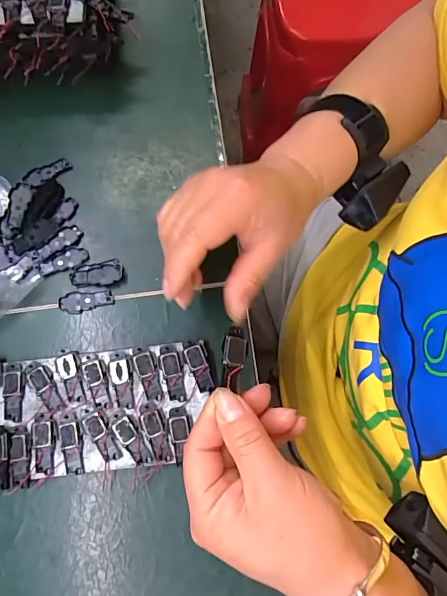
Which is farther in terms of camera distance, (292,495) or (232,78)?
(232,78)

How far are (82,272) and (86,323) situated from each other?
39 millimetres

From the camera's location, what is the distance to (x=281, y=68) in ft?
2.674

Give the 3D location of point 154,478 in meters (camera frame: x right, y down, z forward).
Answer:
(-0.045, 0.119, 0.269)

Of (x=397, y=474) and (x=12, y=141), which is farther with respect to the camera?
(x=12, y=141)

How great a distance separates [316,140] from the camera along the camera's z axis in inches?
11.35

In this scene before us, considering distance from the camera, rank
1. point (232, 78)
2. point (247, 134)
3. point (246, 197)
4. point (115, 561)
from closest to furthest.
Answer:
point (246, 197)
point (115, 561)
point (247, 134)
point (232, 78)

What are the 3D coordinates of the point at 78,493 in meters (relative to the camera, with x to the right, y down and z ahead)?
(-0.097, 0.130, 0.271)

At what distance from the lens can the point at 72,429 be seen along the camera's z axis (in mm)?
272

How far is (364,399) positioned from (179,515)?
0.501 feet

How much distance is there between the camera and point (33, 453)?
0.270 meters

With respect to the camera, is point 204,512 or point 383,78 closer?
point 204,512

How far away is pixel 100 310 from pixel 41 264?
0.060 meters

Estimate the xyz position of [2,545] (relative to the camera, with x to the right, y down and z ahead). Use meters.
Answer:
(-0.144, 0.161, 0.265)

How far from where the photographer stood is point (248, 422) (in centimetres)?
21.2

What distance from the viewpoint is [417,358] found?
0.795ft

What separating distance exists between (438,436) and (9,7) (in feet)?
1.349

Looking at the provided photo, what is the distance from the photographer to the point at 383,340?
285 millimetres

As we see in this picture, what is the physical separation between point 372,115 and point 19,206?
0.908ft

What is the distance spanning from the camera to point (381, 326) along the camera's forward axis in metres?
0.290

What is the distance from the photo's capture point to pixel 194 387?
282mm

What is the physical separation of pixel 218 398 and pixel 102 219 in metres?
0.183

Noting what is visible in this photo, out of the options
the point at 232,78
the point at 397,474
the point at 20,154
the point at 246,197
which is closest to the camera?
the point at 246,197
